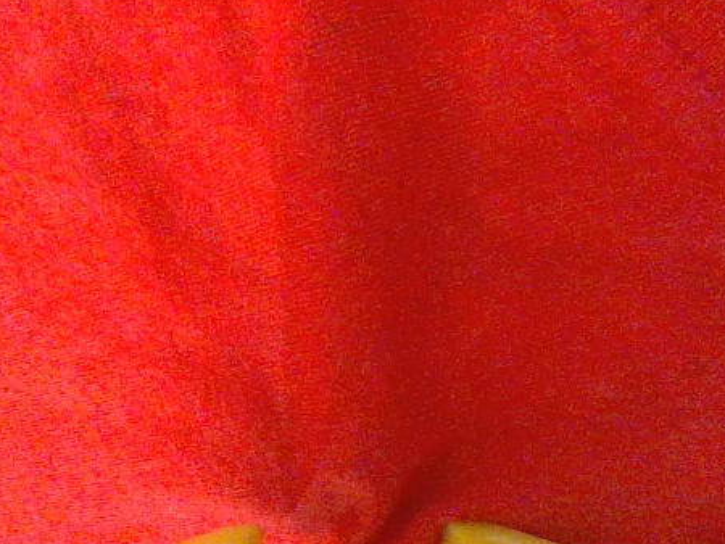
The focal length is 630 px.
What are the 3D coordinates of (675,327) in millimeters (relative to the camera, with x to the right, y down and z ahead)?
(41, 7, 83)

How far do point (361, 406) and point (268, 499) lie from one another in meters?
0.022

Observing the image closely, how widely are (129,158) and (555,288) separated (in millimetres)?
64

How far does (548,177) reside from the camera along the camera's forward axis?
8.3 cm

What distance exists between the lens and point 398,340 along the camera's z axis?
0.089 meters

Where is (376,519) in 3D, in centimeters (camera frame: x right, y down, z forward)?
(0.2, 3.7, 9.1)

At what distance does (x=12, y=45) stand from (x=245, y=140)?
0.039m

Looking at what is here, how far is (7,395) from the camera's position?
10.1cm

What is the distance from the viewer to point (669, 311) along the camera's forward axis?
0.272ft

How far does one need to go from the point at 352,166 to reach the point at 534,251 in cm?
2.7

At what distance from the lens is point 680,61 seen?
0.255ft

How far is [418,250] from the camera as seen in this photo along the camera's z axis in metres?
0.087

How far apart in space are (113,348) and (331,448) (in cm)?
3.7

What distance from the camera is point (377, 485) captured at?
0.091 metres

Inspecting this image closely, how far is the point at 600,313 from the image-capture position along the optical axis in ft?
0.278

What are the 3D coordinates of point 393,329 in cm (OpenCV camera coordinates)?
(0.4, 0.8, 8.9)

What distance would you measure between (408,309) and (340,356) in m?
0.012

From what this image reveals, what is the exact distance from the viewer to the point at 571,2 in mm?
79
